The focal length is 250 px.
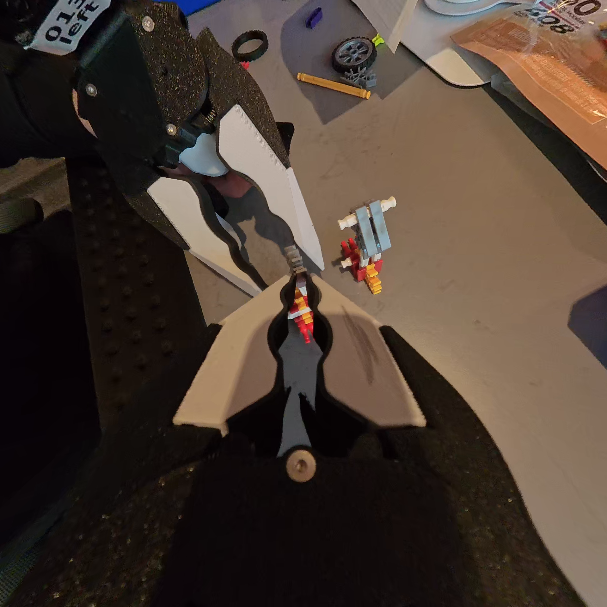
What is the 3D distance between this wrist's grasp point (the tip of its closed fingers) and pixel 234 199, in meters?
0.151

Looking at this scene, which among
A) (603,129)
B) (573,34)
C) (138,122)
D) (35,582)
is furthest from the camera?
(573,34)

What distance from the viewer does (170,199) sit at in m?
0.152

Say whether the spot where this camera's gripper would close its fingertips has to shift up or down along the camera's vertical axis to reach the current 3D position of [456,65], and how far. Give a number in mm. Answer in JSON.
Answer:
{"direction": "up", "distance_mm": 207}

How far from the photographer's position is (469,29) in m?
0.239

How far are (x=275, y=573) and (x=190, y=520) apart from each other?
1.7 cm

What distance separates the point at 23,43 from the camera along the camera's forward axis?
9.8 cm

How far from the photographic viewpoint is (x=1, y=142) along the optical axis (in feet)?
0.844

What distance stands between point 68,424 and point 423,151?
0.423m

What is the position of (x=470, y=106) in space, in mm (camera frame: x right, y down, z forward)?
(149, -176, 227)

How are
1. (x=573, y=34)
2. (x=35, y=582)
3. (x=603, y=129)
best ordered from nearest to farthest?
(x=35, y=582) < (x=603, y=129) < (x=573, y=34)

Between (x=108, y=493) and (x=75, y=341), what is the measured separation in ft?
0.955

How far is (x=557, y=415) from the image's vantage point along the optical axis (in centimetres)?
15.5

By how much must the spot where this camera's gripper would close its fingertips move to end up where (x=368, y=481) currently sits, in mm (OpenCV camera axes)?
(12, 49, -103)

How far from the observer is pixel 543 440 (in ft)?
0.501

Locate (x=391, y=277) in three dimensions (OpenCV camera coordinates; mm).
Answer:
(69, -21, 200)

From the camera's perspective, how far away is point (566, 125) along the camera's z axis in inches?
7.19

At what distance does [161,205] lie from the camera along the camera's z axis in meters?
0.154

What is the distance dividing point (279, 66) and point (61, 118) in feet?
0.747

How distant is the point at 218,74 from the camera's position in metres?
0.131

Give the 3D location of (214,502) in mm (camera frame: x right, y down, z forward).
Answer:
(-16, 36, 46)

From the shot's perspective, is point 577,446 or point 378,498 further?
point 577,446

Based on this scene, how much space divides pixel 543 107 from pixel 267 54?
0.291 meters

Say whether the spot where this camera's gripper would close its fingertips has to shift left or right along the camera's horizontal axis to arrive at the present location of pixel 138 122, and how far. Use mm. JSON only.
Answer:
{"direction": "left", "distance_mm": 89}

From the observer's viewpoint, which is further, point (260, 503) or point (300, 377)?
point (300, 377)

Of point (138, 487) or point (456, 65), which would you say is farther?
point (456, 65)
